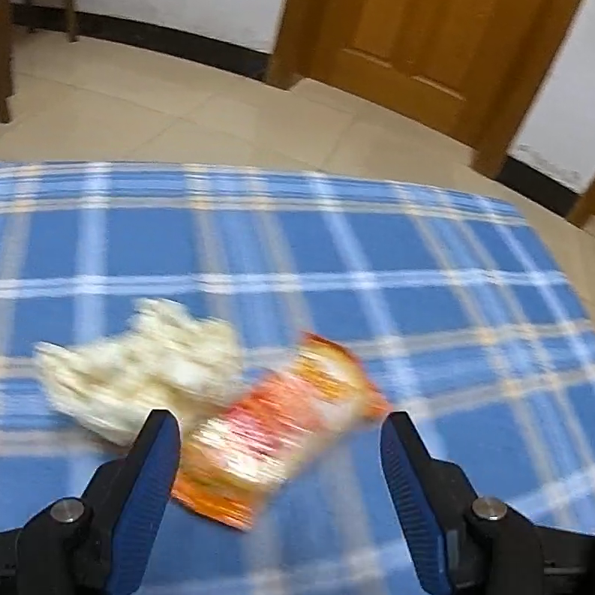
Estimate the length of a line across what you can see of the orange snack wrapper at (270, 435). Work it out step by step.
Physical size ~ 3.7 cm
Edge pixels: (239, 397), (300, 470)
Size in pixels = sqrt((300 - 239)**2 + (470 - 397)**2) = 95 px
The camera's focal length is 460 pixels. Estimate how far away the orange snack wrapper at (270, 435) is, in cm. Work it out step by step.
Depth = focal length * physical size / size in pixels = 460 * 3.7 / 95 = 17.9 cm
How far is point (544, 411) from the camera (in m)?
0.231
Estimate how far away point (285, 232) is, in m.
0.280
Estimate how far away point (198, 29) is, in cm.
164.5
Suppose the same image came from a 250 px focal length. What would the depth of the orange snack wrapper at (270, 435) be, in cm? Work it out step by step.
Depth = focal length * physical size / size in pixels = 250 * 3.7 / 95 = 9.7 cm
